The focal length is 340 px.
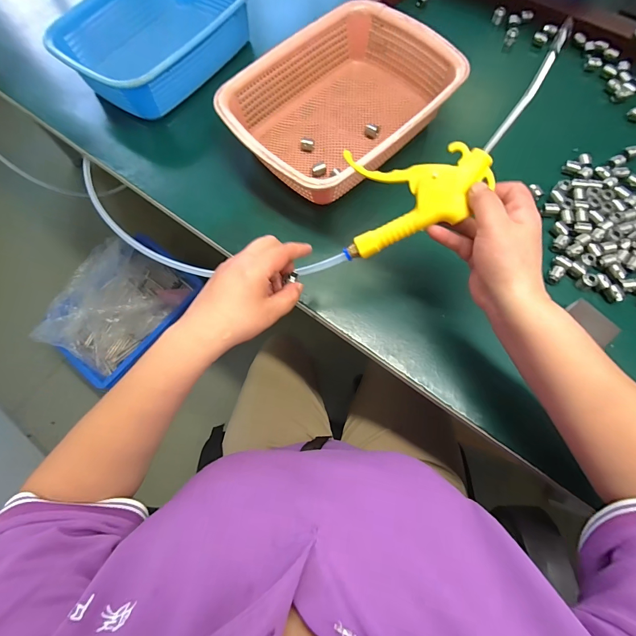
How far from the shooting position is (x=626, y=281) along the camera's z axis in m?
0.393

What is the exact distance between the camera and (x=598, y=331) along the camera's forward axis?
1.199 feet

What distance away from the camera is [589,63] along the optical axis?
1.708ft

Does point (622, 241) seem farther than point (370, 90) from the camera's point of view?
No

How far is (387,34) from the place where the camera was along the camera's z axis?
1.598ft

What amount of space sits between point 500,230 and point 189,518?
12.96 inches

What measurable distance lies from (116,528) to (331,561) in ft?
0.553

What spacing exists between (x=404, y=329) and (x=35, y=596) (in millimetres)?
525

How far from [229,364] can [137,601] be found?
0.833 m

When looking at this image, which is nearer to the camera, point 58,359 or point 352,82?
point 352,82

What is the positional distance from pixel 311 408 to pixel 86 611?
1.308ft

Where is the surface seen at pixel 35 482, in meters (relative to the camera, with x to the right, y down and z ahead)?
(-0.226, 0.132, 0.276)

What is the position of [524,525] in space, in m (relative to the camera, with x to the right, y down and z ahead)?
(0.259, 0.260, 0.420)

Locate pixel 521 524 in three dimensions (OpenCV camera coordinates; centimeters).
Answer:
(25.6, 26.0, 42.2)

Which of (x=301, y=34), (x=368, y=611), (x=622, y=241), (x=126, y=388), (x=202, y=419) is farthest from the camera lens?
(x=202, y=419)

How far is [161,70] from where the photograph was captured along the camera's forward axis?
0.472m

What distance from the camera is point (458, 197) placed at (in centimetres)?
30.2

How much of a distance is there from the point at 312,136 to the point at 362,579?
1.713 feet

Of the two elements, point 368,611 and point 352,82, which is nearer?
point 368,611

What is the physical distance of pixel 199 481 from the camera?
292 mm

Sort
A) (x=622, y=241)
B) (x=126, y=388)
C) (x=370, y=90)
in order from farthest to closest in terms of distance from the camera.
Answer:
(x=370, y=90) → (x=622, y=241) → (x=126, y=388)

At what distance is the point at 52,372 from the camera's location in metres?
1.269

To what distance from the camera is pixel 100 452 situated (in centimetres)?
28.3
